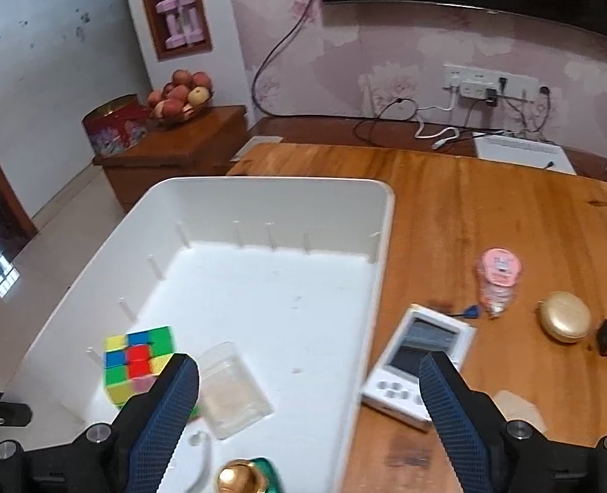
The picture puts the white remote @ column 402, row 388 at a depth of 9.2 in.
Between the pink tube @ column 497, row 282 and the fruit bowl @ column 179, row 95, the one that lies farther from the camera is the fruit bowl.
The gold compact @ column 564, row 313 sits 10.2 in from the camera.
The distance between the lens and the colourful puzzle cube @ column 139, row 363 is 8.9 in.
The gold cap @ column 249, row 488 sits 6.9 in from the camera.
